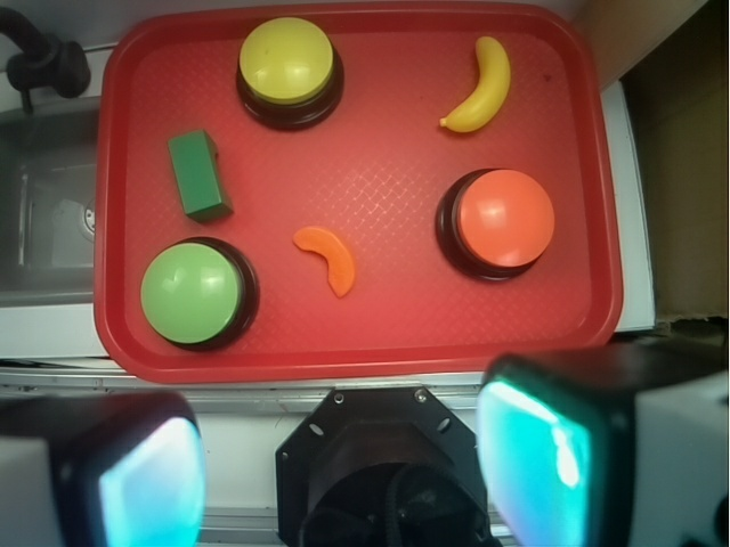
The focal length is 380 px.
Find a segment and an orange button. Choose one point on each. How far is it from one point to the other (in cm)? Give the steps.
Segment: pixel (329, 258), depth: about 28.9 cm
Orange button: pixel (501, 221), depth: about 26.4 cm
Offset in the image plane: about 12.5 cm
Depth offset = 28.9 - 26.4 = 2.5 cm
Distance = sqrt(offset in the image plane^2 + depth offset^2) = sqrt(12.5^2 + 2.5^2) = 12.7 cm
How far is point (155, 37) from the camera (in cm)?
30.0
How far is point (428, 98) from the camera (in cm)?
30.6
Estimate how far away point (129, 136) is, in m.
0.302
